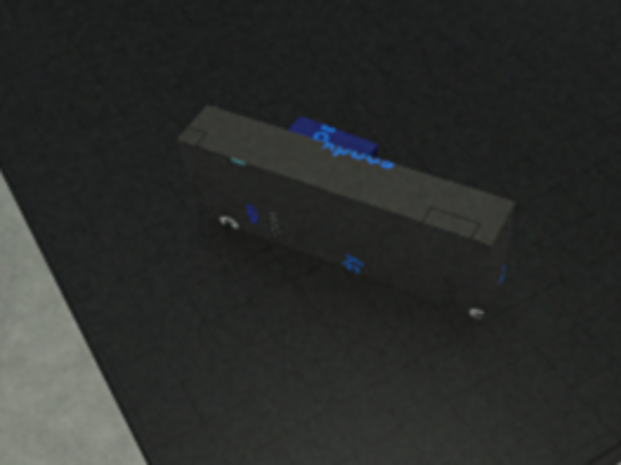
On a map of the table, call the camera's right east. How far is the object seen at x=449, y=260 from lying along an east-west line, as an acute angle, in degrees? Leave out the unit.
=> 29
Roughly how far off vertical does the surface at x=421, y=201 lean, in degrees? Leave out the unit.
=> 90
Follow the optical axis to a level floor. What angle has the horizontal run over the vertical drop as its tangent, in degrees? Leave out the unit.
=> 41
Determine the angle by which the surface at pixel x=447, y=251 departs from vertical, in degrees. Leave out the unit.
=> 0
